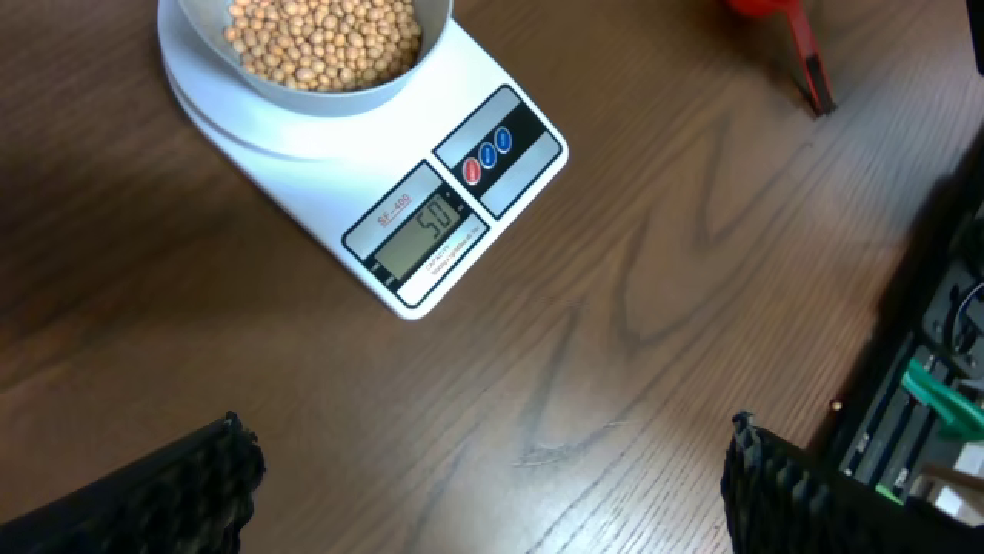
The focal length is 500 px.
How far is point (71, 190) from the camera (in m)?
0.25
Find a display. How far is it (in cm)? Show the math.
Location: (432, 222)
Edge pixels: (386, 268), (449, 205)
Apparent size = √((449 - 386)² + (268 - 205)²) = 89 px
Physical size ≈ 5.1 cm
Distance from the camera = focal length · physical size / apparent size = 500 · 5.1 / 89 = 28.7 cm
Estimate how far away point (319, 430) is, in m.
0.27
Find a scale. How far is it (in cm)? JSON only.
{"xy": [408, 179], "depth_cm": 27.9}
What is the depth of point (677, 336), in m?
0.34
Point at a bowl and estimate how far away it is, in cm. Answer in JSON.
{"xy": [343, 100], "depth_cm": 21.9}
